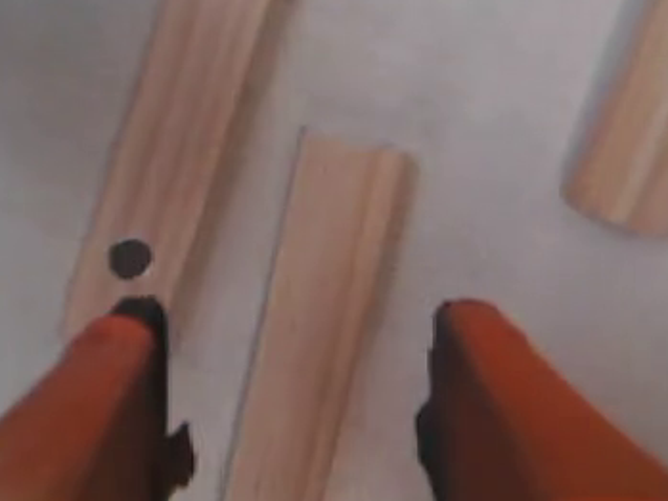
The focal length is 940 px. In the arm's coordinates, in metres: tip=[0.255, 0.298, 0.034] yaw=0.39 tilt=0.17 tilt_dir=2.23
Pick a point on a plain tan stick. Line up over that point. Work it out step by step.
Plain tan stick: at (318, 331)
Where the gripper would land: (315, 247)
Error right in the picture ~ 0.001 m
Error up in the picture ~ -0.016 m
Picture right, in the arm's axes = (cos(yaw), sin(yaw)) = (cos(0.39), sin(0.39)) = (0.925, 0.380)
Picture up, in the arm's axes = (-sin(yaw), cos(yaw)) = (-0.380, 0.925)
Move = error right * picture right + error up * picture up = 0.001 * (0.925, 0.380) + (-0.016) * (-0.380, 0.925) = (0.007, -0.014) m
Target = tip + move = (0.255, 0.298) + (0.007, -0.014) = (0.262, 0.284) m
Length of the move = sqrt(0.007**2 + (-0.014)**2) = 0.016 m
Already lined up (within 0.02 m)? 0.016 < 0.02, so yes
